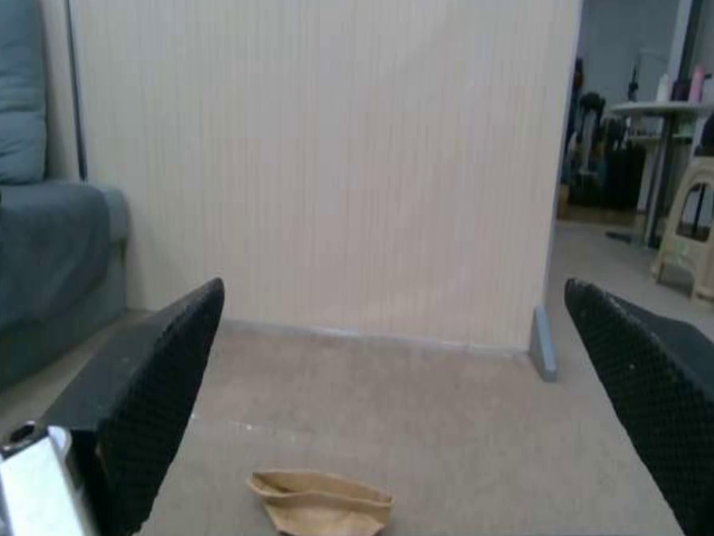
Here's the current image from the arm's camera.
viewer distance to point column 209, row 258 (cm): 115.0
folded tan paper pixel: column 321, row 502
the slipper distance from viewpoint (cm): not found
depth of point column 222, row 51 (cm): 101.6
